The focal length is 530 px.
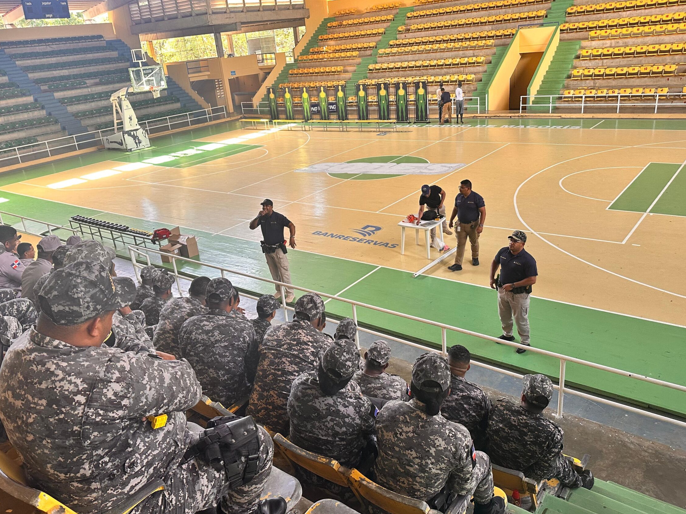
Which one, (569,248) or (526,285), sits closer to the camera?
(526,285)

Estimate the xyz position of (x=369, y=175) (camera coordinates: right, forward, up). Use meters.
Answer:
(0.85, 17.36, 2.69)

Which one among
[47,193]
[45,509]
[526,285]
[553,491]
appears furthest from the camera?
[47,193]

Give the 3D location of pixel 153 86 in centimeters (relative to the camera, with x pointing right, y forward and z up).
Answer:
(-964, 2655, 866)

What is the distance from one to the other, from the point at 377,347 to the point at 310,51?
116 feet

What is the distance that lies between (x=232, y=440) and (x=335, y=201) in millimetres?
12373

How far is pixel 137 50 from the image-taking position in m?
27.4

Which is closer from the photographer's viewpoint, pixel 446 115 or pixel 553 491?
pixel 553 491

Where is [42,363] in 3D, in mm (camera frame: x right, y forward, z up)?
(-1317, 2273, -465)

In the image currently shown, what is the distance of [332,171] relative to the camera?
1835 centimetres

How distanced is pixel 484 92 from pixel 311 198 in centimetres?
1504

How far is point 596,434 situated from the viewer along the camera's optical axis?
5.17 m

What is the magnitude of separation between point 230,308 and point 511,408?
8.77 feet

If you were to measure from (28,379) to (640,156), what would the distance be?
18099 millimetres

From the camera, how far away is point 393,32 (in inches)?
1334

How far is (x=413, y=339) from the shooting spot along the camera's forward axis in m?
7.88

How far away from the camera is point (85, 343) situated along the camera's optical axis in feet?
7.94

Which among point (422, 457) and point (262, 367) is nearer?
point (422, 457)

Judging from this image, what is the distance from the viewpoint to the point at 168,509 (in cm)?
268

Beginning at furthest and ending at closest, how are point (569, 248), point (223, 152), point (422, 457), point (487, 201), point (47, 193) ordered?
point (223, 152) → point (47, 193) → point (487, 201) → point (569, 248) → point (422, 457)

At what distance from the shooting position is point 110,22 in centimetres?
3917

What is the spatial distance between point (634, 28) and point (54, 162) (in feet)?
92.2

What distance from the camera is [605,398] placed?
6.16 meters
